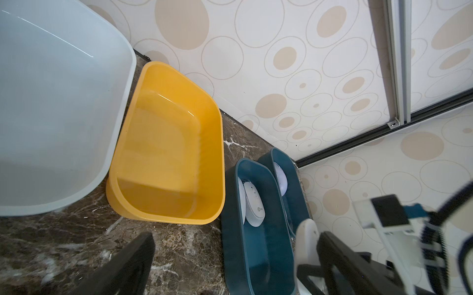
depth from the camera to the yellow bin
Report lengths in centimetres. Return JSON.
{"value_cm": 27.1}

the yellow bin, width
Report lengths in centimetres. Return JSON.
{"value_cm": 16.3}

